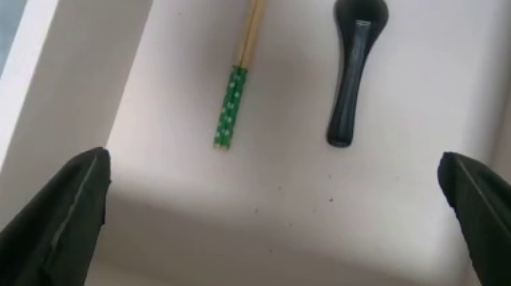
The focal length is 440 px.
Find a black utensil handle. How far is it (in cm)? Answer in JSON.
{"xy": [341, 127], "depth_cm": 36.6}
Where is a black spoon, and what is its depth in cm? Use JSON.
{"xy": [359, 7], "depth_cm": 36.0}
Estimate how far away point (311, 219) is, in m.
0.38
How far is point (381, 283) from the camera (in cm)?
36.4
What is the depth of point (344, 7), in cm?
36.5
